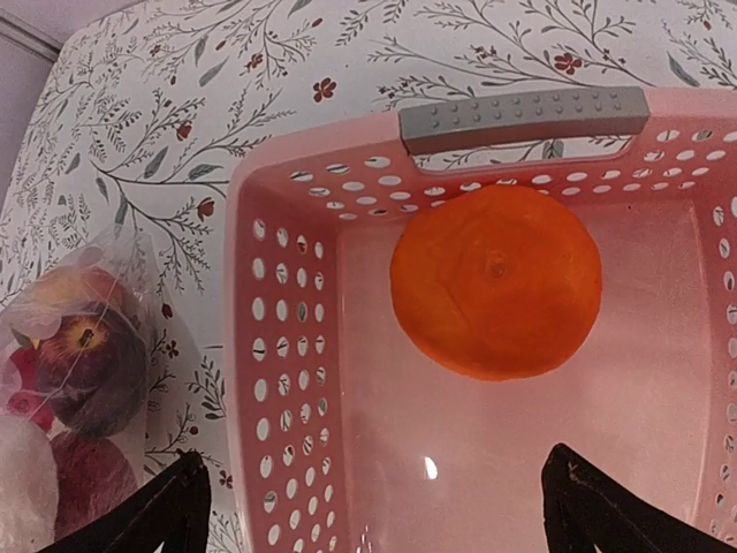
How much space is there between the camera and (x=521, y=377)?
128 mm

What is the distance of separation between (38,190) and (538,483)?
0.543 metres

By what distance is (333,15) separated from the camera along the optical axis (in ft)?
0.762

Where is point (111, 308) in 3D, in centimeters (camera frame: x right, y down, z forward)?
(-14.7, 1.9, 18.9)

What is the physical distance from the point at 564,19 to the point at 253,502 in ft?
0.957

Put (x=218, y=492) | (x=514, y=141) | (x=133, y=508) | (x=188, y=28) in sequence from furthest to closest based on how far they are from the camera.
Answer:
(x=188, y=28) > (x=218, y=492) > (x=514, y=141) > (x=133, y=508)

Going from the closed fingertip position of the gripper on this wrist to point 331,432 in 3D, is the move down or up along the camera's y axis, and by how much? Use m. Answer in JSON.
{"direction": "down", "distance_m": 0.024}

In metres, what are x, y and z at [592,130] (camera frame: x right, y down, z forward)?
(0.069, -0.045, 0.103)

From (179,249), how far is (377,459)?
0.603 feet

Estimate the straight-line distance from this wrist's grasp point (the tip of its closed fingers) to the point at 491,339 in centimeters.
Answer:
5.9

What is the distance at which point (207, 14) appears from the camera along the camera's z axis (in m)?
0.277

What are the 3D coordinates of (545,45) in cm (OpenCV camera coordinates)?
(10.1, -13.3, 18.5)

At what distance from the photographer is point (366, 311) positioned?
7.72 inches

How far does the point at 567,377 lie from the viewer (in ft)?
0.532

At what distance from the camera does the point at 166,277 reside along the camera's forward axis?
247 millimetres

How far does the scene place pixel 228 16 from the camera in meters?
0.267

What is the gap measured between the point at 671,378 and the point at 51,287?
1.164 ft

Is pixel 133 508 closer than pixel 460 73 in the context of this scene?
Yes

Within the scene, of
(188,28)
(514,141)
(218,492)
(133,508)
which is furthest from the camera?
(188,28)

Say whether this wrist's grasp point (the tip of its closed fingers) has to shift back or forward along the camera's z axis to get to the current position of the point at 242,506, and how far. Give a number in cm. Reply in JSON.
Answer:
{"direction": "forward", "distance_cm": 2.3}

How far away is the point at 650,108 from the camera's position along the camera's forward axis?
0.091m

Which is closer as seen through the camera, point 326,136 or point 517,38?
point 326,136

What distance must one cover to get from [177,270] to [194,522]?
195 mm

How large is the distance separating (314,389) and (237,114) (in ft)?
0.623

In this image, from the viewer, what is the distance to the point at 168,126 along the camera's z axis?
267mm

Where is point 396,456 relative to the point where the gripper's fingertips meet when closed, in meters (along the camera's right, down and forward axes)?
(0.012, 0.039, 0.089)

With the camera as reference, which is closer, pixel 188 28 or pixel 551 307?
pixel 551 307
